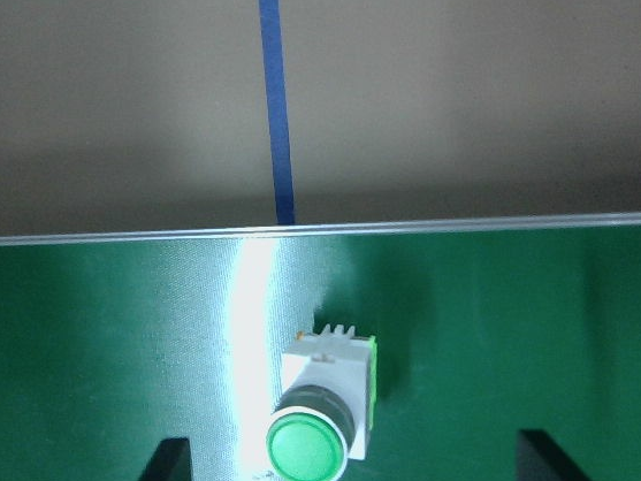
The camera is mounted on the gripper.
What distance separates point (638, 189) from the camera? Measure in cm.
About 24 cm.

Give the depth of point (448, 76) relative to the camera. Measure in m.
Depth: 0.25 m.

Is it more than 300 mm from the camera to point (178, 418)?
nope

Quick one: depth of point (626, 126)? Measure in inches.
About 9 in from the camera.

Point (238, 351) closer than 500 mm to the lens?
yep

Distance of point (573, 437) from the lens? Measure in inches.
About 8 in.

